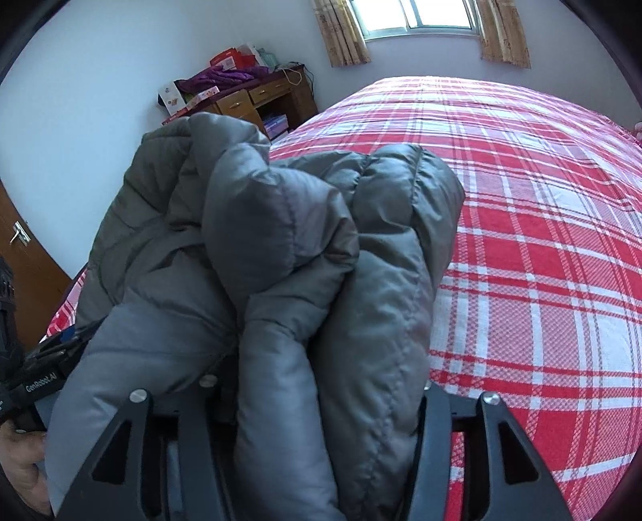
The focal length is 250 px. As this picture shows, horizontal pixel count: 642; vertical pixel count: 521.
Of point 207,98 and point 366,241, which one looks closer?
point 366,241

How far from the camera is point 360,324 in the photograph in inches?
2.97

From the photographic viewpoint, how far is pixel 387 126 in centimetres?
32.5

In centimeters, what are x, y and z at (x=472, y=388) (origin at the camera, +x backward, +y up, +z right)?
(-9.3, -5.7, 7.9)

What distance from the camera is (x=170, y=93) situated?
3.585 ft

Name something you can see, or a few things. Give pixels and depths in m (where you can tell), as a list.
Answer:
- plaid cover (541, 240)
- jacket (281, 259): 0.079 m

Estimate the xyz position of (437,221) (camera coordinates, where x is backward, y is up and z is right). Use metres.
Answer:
(-0.098, 0.023, 0.055)

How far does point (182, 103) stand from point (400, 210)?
1.79 metres

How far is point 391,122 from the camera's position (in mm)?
337

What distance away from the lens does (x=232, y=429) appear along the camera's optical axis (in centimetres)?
6.6

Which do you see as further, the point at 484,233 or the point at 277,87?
the point at 277,87

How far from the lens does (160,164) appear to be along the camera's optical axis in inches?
5.21

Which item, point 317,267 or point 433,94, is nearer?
point 317,267

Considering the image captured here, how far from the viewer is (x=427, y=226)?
9.4 cm

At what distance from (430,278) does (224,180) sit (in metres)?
0.09

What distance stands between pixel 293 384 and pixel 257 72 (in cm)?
186.0

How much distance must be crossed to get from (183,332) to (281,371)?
0.06 meters

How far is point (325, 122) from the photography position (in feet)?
1.42
